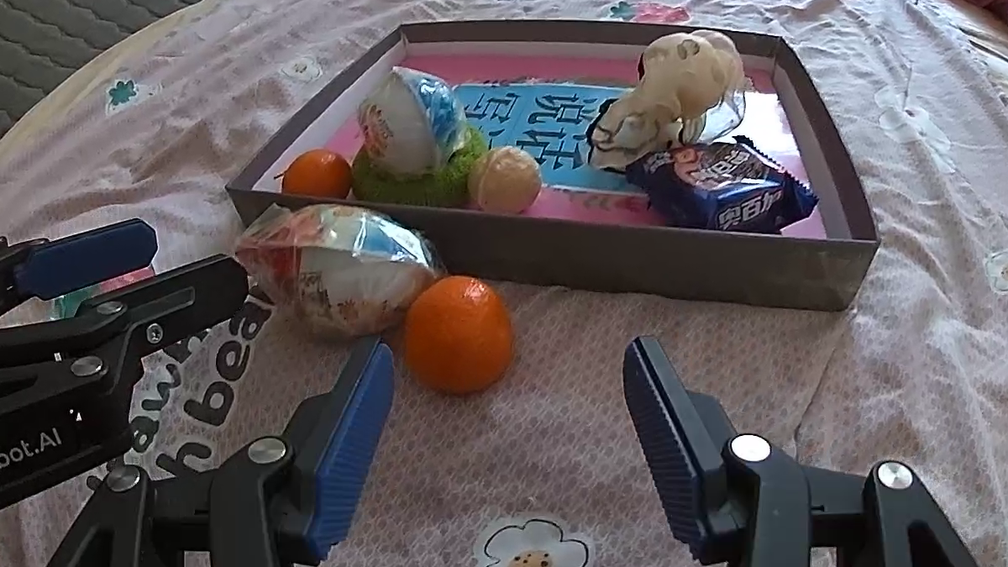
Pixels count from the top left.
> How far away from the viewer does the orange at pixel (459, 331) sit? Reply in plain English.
Roughly 6.5 inches.
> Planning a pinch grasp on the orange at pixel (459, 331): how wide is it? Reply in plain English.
It measures about 1.5 inches.
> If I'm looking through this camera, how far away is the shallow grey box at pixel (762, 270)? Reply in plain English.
The depth is 7.2 inches.
